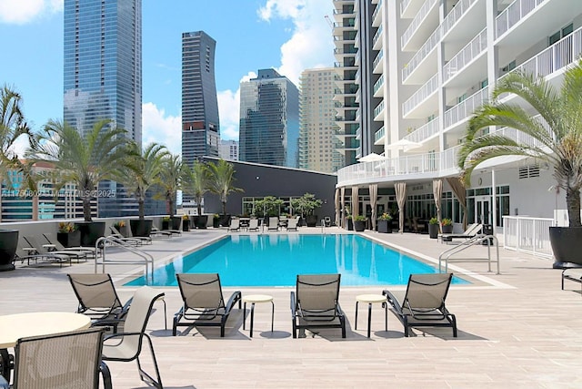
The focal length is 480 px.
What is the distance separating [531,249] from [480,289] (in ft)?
22.5

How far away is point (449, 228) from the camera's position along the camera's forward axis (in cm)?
2206

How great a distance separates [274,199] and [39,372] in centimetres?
3366

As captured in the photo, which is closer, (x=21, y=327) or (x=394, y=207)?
(x=21, y=327)

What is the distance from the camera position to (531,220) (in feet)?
47.5

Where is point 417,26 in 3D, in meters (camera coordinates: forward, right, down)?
(29.69, 7.86, -10.36)

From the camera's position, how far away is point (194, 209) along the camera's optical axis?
3934 cm

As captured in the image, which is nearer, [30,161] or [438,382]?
[438,382]

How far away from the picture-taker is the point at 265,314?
23.7 feet

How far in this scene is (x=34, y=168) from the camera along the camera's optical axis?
17344 millimetres

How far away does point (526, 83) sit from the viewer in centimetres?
1170

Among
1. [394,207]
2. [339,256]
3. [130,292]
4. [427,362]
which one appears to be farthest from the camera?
[394,207]

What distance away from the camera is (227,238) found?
2575cm

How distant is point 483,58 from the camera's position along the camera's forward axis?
20703 millimetres

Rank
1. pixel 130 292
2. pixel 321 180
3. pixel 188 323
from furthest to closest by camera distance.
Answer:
pixel 321 180, pixel 130 292, pixel 188 323

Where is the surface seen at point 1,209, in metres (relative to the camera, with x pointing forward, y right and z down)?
(14.98, -9.05, 0.45)

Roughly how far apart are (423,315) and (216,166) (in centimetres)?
3253

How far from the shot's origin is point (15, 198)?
17.7 m

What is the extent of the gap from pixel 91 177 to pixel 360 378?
51.9 ft

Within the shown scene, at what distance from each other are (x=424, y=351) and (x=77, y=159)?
15355 mm

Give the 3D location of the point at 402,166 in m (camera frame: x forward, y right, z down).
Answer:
(24.89, 5.78, -1.46)

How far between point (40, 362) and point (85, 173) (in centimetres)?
1589

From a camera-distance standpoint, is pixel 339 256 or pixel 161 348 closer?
pixel 161 348
